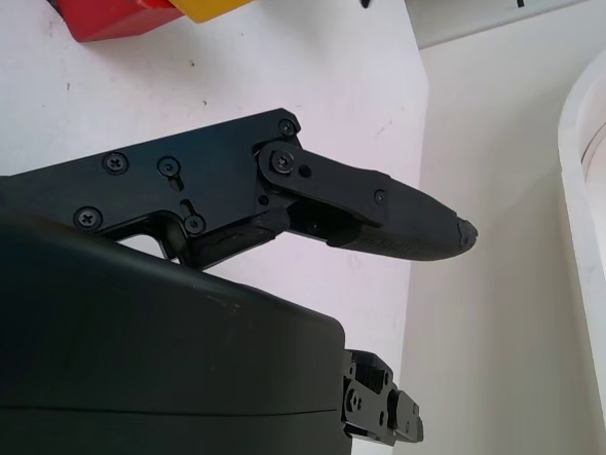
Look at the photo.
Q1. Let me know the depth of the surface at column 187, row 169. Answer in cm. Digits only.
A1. 8.3

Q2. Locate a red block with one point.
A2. column 104, row 2

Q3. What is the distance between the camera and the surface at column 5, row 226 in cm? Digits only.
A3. 4.9

